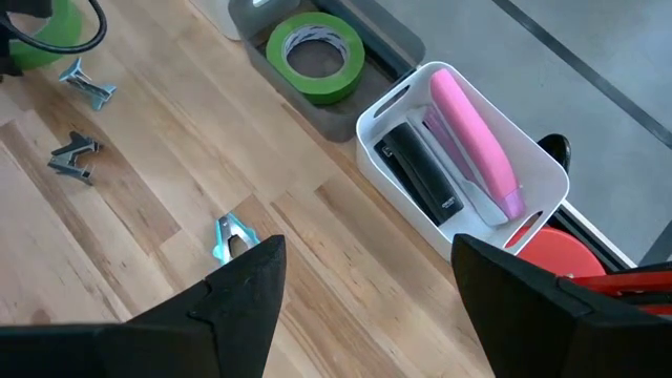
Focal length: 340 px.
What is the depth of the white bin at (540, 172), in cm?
33.5
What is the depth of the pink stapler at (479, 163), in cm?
36.1
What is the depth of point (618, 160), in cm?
143.5
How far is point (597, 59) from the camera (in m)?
1.591
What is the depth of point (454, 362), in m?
0.352
